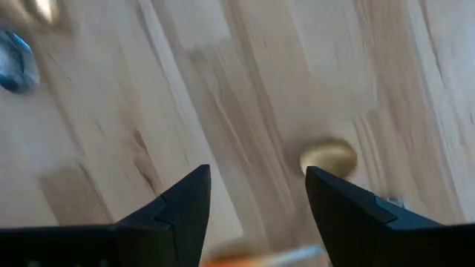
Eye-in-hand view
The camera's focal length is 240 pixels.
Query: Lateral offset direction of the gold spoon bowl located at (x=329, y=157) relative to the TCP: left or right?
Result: For the gold spoon bowl located at (x=329, y=157), it's right.
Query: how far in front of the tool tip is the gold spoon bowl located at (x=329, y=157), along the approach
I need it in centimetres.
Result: 6.7 cm from the fingertips.
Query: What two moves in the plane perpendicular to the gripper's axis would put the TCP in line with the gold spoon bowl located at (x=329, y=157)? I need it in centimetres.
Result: In the gripper's own frame, pointing the fingers straight at the gold spoon bowl located at (x=329, y=157) calls for a shift of 5.5 cm to the right and 2.4 cm down.
